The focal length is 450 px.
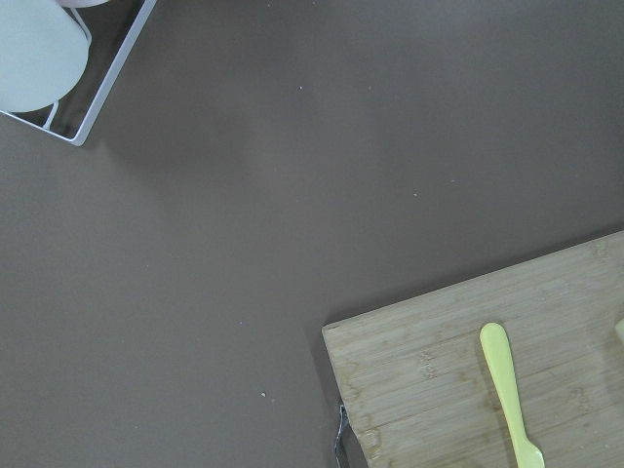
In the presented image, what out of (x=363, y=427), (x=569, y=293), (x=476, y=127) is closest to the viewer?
(x=363, y=427)

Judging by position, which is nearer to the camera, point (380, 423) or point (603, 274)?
point (380, 423)

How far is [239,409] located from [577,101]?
399 mm

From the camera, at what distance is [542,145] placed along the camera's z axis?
15.90 inches

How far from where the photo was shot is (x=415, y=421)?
1.157 ft

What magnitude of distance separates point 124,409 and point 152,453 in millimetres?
41

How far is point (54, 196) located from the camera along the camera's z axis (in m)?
0.367

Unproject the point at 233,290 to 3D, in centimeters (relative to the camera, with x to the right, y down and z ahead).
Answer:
(-6.4, 4.4, 37.1)

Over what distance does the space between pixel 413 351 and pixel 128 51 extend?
343 mm

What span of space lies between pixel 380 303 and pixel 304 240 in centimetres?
8.3

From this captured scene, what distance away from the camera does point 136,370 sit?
358 mm

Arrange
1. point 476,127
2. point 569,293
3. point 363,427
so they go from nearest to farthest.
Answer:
point 363,427, point 569,293, point 476,127

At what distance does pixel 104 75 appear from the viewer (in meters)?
0.377

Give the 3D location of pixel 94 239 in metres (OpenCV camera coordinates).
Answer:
(-0.176, 0.002, 0.366)

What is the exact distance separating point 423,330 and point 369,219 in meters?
0.100

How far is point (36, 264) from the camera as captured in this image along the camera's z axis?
0.361m

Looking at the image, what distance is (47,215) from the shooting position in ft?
1.197

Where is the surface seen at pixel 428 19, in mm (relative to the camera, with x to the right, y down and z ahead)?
(104, -196, 407)

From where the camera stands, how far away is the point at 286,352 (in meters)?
0.369

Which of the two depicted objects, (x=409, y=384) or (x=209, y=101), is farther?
(x=209, y=101)

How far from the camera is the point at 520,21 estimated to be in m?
0.414

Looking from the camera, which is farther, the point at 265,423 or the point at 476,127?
the point at 476,127

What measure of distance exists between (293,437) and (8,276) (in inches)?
10.25
